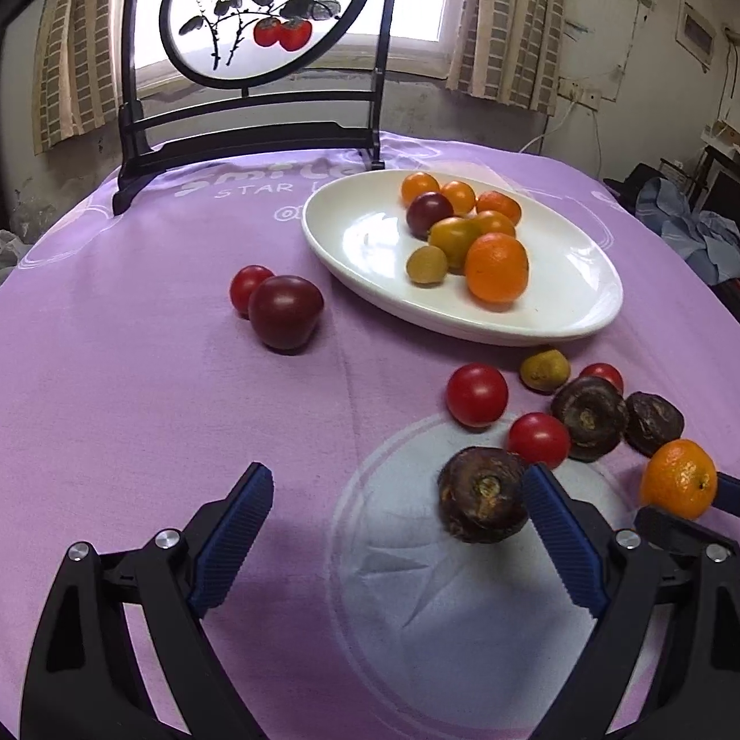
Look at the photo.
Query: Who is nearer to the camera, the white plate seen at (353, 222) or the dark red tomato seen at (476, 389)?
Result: The dark red tomato is closest.
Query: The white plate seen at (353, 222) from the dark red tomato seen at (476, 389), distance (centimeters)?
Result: My estimate is 19.2 cm.
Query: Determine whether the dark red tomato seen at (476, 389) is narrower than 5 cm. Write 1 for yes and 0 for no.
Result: 1
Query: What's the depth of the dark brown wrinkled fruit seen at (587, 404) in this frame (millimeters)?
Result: Depth: 156 mm.
